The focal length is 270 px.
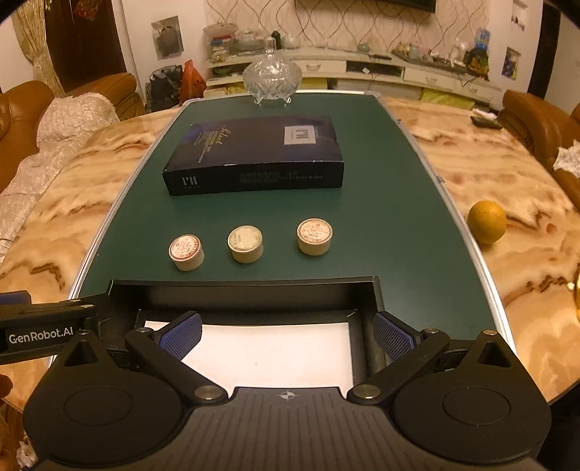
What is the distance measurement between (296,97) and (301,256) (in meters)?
0.538

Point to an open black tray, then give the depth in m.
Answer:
(246, 290), 0.242 m

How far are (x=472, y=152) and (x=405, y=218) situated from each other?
0.372m

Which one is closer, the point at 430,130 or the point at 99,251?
the point at 99,251

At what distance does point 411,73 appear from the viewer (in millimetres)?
1558

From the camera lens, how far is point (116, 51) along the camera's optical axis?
4.979ft

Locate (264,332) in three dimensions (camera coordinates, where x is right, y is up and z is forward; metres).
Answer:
(-0.024, -0.084, 0.264)

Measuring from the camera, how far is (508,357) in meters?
0.059

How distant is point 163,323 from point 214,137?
1.040 ft

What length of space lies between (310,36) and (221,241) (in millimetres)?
2140

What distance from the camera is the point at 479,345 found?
0.068m

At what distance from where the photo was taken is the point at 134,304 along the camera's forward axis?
0.884 feet

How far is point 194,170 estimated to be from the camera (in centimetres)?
37.3

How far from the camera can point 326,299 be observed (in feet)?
0.833

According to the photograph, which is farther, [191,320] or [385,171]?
[385,171]

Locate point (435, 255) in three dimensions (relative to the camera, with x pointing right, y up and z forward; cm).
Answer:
(19.2, -0.8, 31.5)

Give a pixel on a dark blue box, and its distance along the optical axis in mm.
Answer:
(255, 155), 380 mm

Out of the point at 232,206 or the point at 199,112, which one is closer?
the point at 232,206

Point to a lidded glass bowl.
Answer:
[272,78]

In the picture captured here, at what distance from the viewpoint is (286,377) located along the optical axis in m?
0.234

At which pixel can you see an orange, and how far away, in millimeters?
(486,221), 303 millimeters
